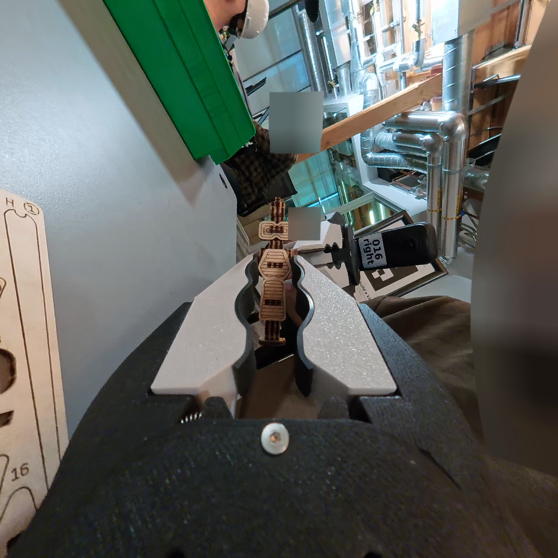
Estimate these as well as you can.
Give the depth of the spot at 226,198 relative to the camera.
47.9 cm
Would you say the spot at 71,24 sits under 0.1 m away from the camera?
No
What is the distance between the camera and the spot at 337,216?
23.6 cm
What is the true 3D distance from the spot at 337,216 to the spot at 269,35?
687.1 cm
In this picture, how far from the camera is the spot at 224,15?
120.8 cm
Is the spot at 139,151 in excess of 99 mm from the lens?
Yes
